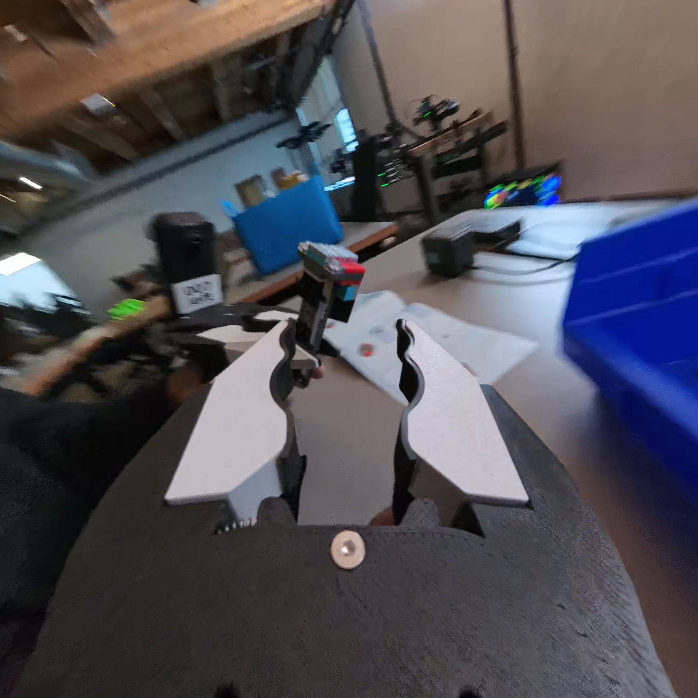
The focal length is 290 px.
dist the black box @ (x=447, y=253) to the model @ (x=328, y=287)? Answer in a sentence.
Answer:
The black box @ (x=447, y=253) and the model @ (x=328, y=287) sit about 332 mm from each other.
Estimate how far from the lens the black box @ (x=447, y=253) is. Answer in a sentence.
Answer:
From where the picture was taken, the black box @ (x=447, y=253) is about 431 mm away.
How far does the model @ (x=328, y=287) lie from the point of view of this shot? Answer in a sentence.
Answer:
The estimated depth of the model @ (x=328, y=287) from the camera is 159 mm.
quick check: the point at (x=345, y=677) or the point at (x=411, y=31) closer to cam? Answer in a sentence.
Answer:
Between the point at (x=345, y=677) and the point at (x=411, y=31), the one closer to the camera is the point at (x=345, y=677).
Check whether the point at (x=534, y=74) lies at a greater depth than the point at (x=65, y=522). Reply YES or NO.
Answer:
YES
need distance the point at (x=534, y=74) to the point at (x=65, y=522)
Answer in a sentence.
Answer:
Going straight from the point at (x=534, y=74) to the point at (x=65, y=522) covers 3529 mm.
Give the 3D distance separating the point at (x=345, y=677) and the point at (x=665, y=542). Answer in a sentence.
Answer:
A straight line from the point at (x=345, y=677) to the point at (x=665, y=542) would be 182 mm long.
The point at (x=665, y=542) vs the point at (x=443, y=210): is the first one nearer the camera? Reply YES or NO.
Answer:
YES
